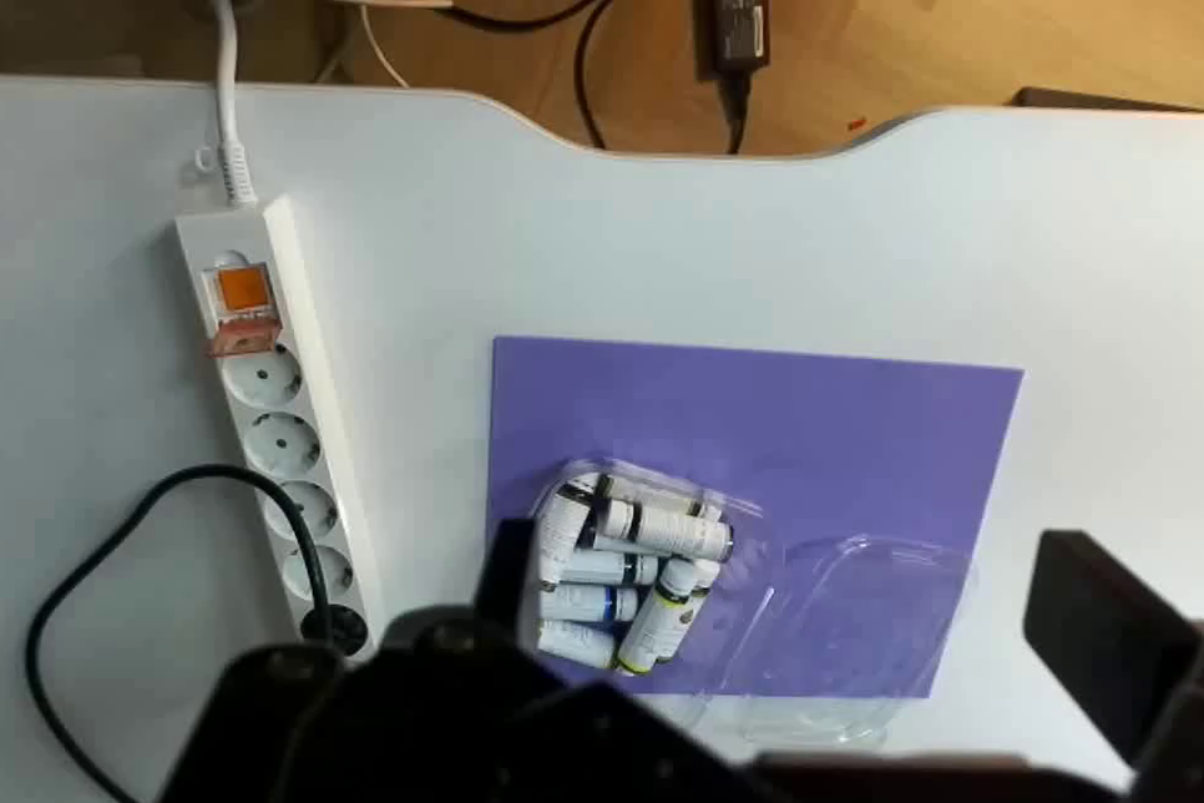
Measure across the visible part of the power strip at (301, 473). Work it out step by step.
Actual size ≈ 25.5 cm
Opposite edges: (231, 210), (346, 638)
Size in the image = √((346 - 231)² + (638 - 210)²) = 443 px
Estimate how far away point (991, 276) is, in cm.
53.7
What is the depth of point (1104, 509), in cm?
61.7
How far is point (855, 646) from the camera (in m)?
0.648
